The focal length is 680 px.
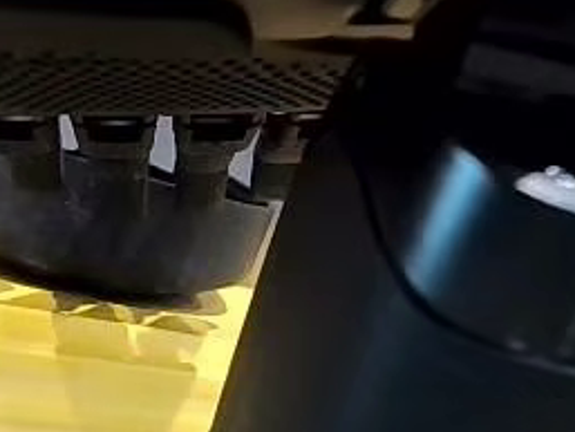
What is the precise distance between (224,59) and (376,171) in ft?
0.071

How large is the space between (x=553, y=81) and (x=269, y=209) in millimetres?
135

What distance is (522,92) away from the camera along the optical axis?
6.4cm

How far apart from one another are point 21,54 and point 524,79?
0.163 feet

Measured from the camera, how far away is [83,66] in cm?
7.6

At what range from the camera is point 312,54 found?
0.236 feet

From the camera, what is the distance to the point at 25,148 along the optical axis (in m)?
0.117

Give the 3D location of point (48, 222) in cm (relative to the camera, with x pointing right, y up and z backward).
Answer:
(-6.2, -0.2, -17.0)

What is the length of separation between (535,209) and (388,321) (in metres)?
0.015

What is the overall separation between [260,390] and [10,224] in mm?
117

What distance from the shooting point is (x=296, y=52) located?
0.234 ft

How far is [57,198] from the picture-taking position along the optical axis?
0.558 feet

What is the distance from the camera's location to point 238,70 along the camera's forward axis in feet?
0.255

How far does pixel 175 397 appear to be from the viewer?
5.51 inches

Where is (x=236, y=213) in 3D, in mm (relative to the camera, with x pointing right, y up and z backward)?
(-14, 0, -189)

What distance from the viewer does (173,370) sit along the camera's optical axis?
14.1 centimetres

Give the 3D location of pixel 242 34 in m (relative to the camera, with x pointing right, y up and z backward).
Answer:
(-0.005, 0.017, -0.067)

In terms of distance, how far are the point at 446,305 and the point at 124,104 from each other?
0.174ft
